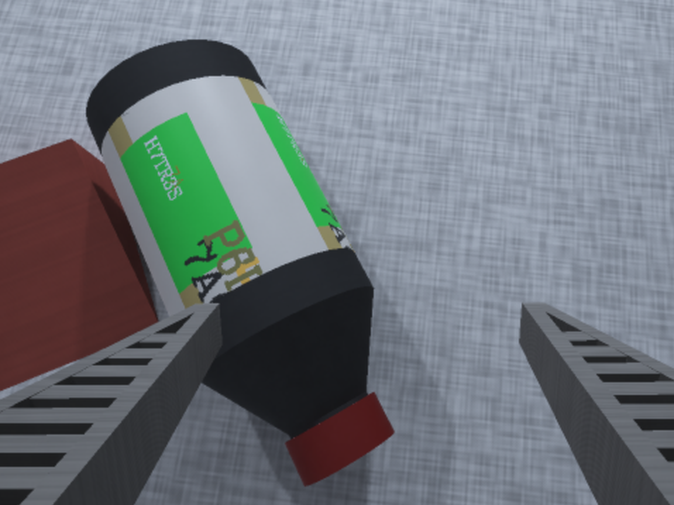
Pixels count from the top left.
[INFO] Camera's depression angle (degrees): 76
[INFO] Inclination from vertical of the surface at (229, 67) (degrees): 43
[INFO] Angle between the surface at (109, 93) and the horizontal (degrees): 29
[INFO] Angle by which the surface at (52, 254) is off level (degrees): 25
